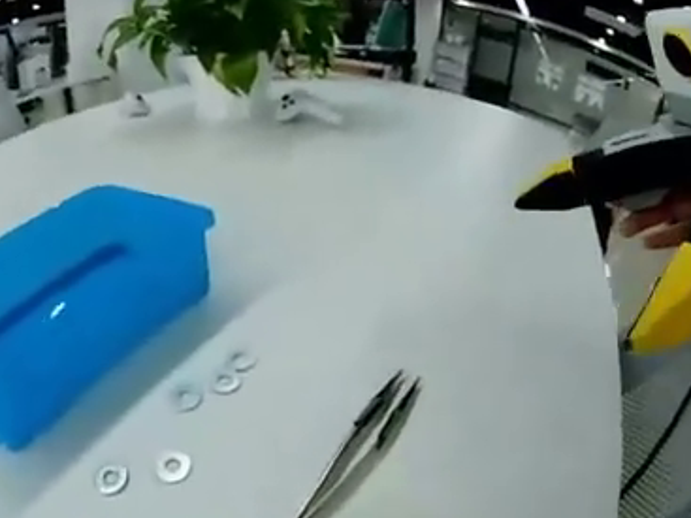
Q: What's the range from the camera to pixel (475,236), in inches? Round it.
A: Looks like 14 inches.
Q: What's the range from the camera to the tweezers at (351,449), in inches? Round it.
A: Looks like 6 inches.
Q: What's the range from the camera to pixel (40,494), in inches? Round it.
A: Looks like 4 inches.
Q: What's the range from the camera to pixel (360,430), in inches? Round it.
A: Looks like 7 inches.
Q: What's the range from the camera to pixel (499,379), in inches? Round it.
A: Looks like 8 inches.
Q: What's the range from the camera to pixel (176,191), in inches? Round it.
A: Looks like 15 inches.
